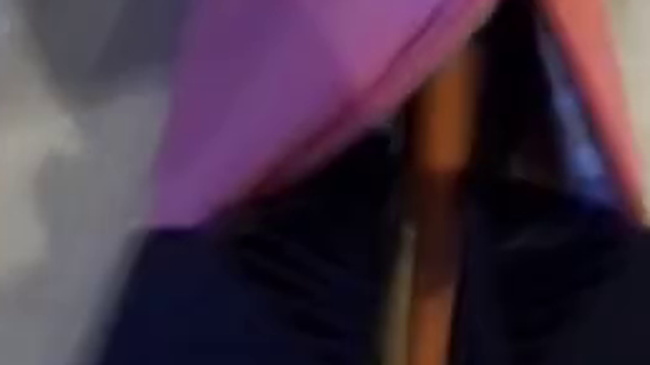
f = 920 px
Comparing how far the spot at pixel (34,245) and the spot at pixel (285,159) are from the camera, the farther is the spot at pixel (34,245).
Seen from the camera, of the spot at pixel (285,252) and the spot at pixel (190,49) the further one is the spot at pixel (190,49).
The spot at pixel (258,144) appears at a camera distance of 7.3 inches.
